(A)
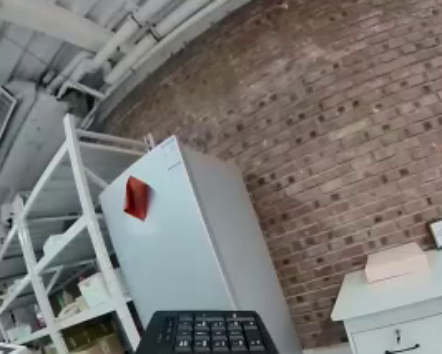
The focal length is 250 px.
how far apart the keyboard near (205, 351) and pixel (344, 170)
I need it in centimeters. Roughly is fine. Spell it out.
One hundred twenty-three centimetres.
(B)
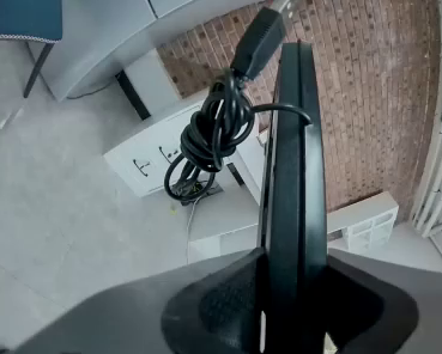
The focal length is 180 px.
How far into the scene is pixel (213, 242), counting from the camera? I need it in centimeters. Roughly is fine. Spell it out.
One hundred sixty-two centimetres.
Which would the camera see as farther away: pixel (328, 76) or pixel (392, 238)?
Pixel (392, 238).
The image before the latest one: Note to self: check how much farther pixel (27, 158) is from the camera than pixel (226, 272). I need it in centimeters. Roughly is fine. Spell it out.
One hundred twenty-six centimetres.
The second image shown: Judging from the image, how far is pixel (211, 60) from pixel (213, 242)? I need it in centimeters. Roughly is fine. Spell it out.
One hundred forty-three centimetres.
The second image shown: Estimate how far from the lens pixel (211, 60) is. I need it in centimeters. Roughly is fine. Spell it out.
One hundred nine centimetres.
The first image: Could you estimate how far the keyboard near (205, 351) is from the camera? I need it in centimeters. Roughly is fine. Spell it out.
Twenty-one centimetres.
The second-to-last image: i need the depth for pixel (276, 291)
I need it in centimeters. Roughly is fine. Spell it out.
One hundred sixteen centimetres.
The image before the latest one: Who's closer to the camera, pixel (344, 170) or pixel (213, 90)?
Pixel (344, 170).
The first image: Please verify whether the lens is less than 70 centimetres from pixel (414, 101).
No.
